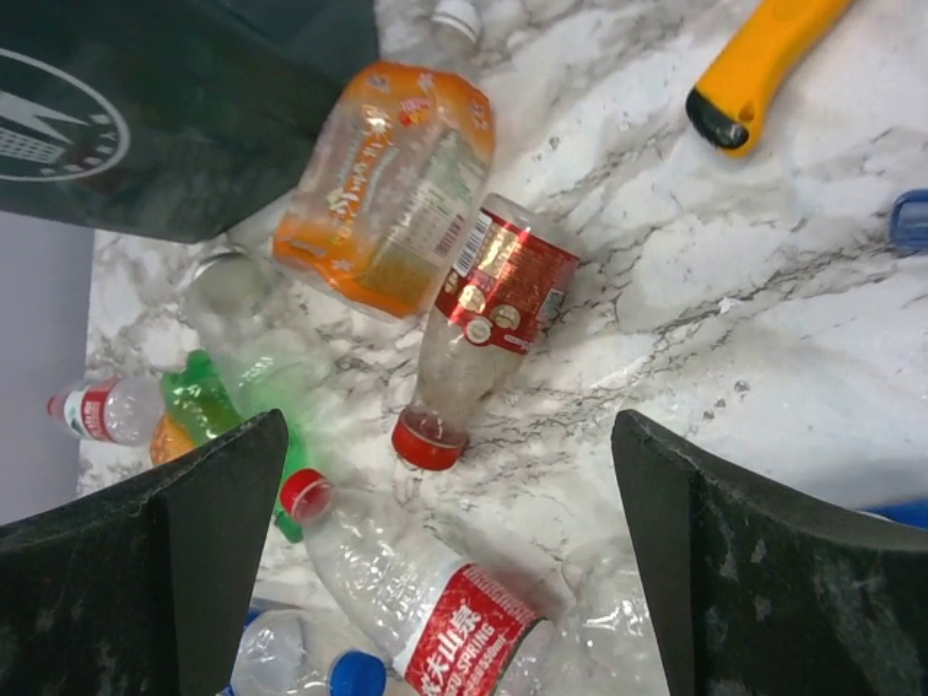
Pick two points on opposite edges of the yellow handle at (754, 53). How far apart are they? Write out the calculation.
Physical size ~ 2.9 cm
Edges: (732, 38), (786, 75)
Size in the image = sqrt((786 - 732)**2 + (75 - 38)**2) = 65 px
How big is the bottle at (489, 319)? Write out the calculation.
Physical size ~ 14.5 cm
Edges: (418, 466), (539, 219)
Size in the image = sqrt((539 - 418)**2 + (466 - 219)**2) = 275 px
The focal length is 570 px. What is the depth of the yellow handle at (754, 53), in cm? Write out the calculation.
Depth = focal length * physical size / size in the image = 570 * 2.9 / 65 = 25.4 cm
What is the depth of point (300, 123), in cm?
37.5
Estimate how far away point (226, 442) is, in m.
0.121
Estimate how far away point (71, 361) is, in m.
0.710
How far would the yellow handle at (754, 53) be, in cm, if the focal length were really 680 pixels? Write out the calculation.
Depth = focal length * physical size / size in the image = 680 * 2.9 / 65 = 30.3 cm
